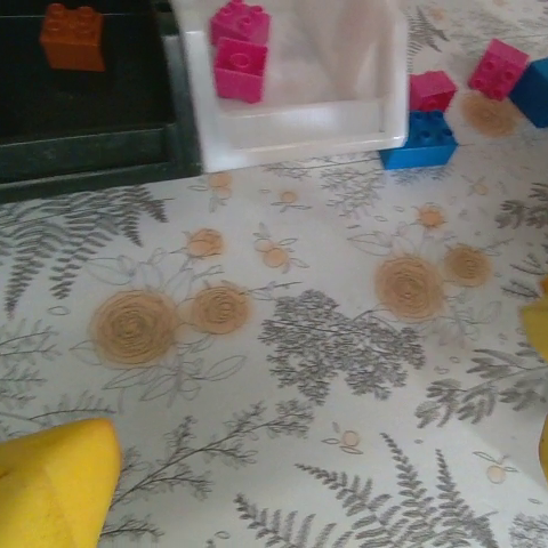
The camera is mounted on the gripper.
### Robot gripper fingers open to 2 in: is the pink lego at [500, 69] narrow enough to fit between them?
yes

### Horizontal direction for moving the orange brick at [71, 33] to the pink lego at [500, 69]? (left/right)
right

